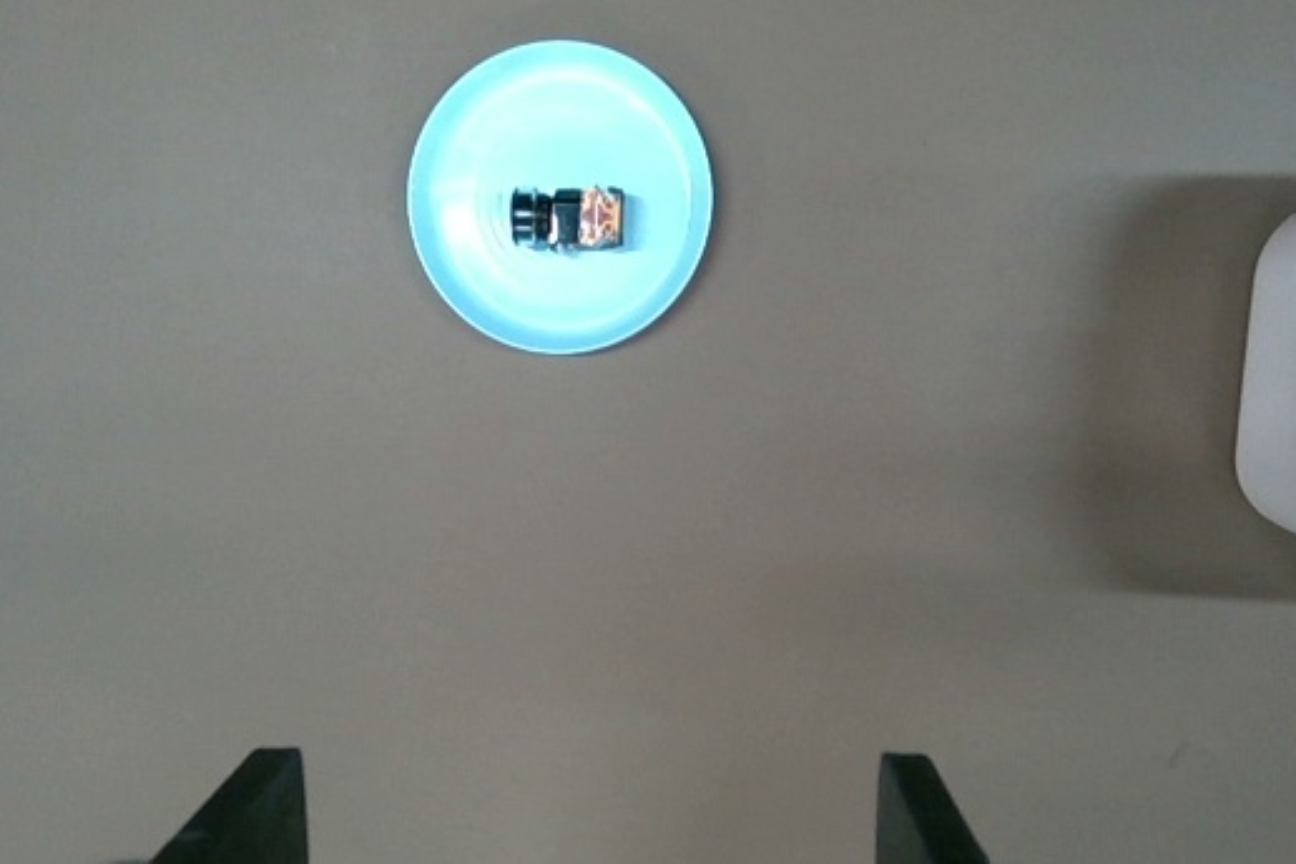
- Is the light blue plate's width bigger than 10 cm? True or false?
- True
- Please tell me the depth of the light blue plate as seen from the camera.
- Approximately 59.0 cm
